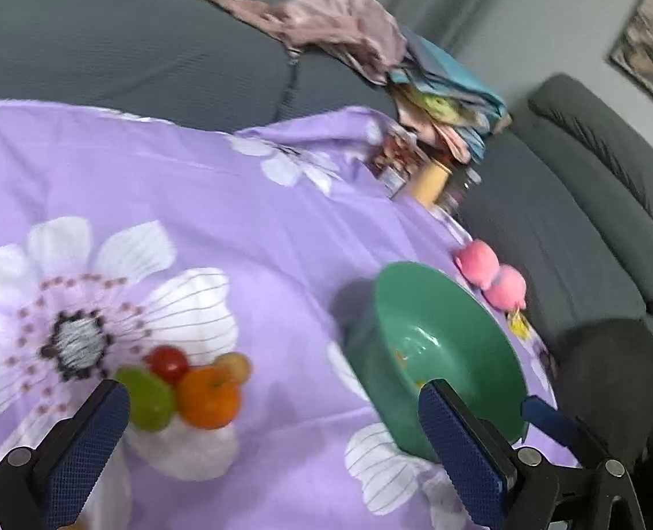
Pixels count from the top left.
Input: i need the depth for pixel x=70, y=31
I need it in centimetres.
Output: 32.8
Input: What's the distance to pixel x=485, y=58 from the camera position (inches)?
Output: 48.0
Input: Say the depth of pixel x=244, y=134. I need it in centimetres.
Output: 59.2
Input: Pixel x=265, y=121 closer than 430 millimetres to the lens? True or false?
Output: false
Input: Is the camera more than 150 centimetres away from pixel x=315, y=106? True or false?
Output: false
